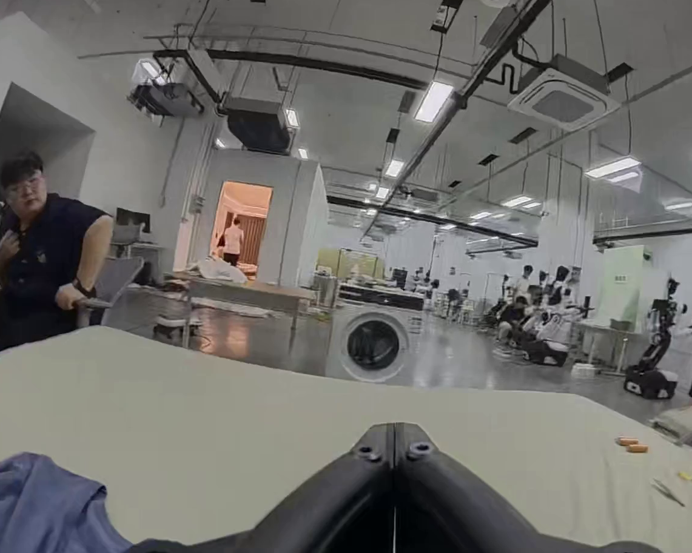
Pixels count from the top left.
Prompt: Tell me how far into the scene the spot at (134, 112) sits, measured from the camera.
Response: 5.01 m

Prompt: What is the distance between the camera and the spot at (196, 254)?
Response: 7.02 m

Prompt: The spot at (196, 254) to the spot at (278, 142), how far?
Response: 2.90 m

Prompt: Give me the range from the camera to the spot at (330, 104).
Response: 8.37 m

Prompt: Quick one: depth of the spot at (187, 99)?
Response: 5.35 m

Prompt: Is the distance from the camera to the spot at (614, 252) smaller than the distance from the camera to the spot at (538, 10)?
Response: no

